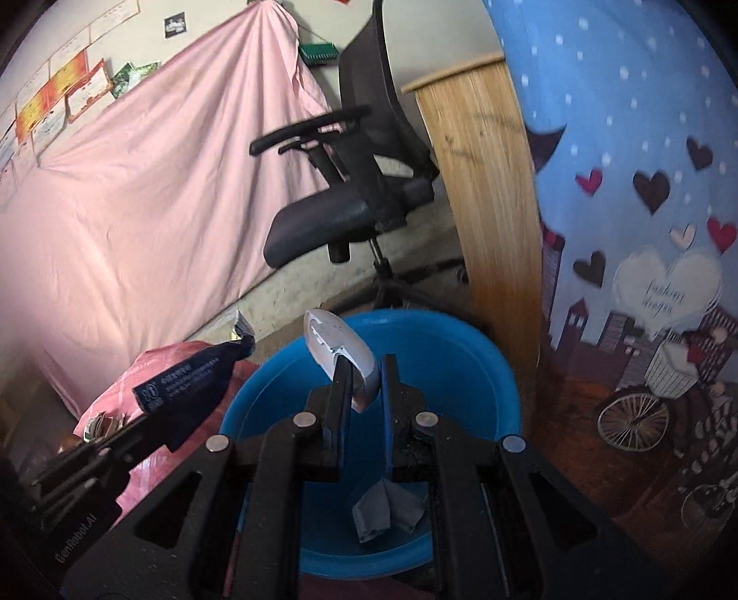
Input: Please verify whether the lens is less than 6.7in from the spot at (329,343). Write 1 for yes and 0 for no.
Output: 1
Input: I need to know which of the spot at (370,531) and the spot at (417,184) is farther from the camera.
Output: the spot at (417,184)
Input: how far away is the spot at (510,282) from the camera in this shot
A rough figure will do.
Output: 22in
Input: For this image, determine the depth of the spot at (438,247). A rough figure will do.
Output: 54in
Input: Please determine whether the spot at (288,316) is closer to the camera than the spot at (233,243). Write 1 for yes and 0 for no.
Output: 0
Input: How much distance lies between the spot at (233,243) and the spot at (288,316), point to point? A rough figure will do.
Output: 18in
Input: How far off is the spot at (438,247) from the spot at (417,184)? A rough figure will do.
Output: 32in
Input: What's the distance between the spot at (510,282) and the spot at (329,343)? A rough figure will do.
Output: 22in
